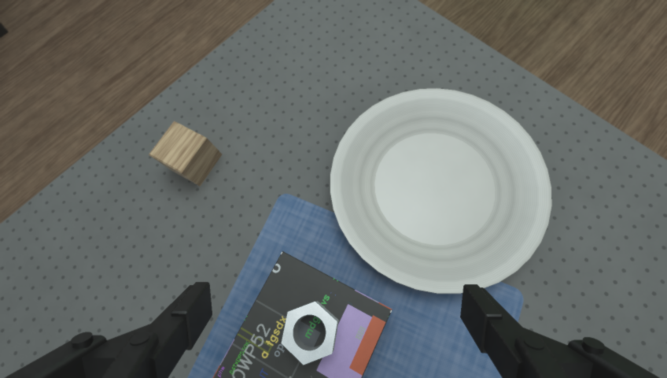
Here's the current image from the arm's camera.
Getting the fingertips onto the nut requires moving 3 centimeters to the left, 10 centimeters down and 11 centimeters forward.
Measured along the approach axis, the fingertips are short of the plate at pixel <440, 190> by 21 centimeters.
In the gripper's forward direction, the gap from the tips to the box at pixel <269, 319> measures 13 centimeters.
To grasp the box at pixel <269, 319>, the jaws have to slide left.
